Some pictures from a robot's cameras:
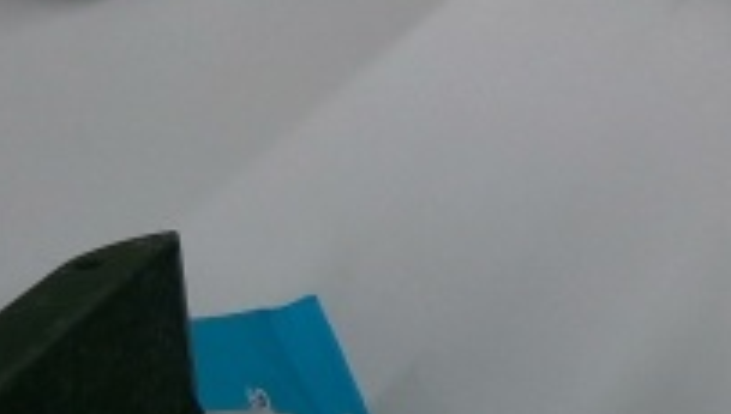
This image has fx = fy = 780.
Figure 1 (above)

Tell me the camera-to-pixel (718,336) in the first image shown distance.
Somewhere near 192 millimeters.
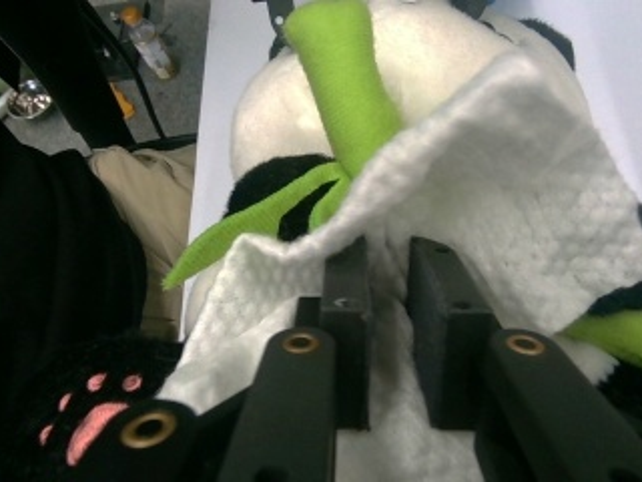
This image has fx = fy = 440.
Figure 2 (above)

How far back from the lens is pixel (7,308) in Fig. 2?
The depth is 272 millimeters.
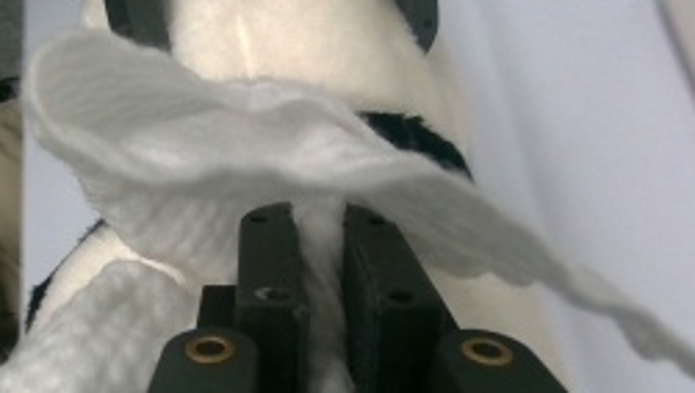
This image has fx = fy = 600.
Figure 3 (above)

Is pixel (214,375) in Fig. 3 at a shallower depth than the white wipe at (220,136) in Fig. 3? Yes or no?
Yes.
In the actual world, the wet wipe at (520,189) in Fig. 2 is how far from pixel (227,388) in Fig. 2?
It's about 69 millimeters.
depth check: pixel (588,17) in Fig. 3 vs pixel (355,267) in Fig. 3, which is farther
Pixel (588,17) in Fig. 3 lies farther out.
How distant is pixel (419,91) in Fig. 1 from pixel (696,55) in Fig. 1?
Straight line: 94 millimeters.
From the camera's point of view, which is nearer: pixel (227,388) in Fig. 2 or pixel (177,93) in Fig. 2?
I'd say pixel (227,388) in Fig. 2.
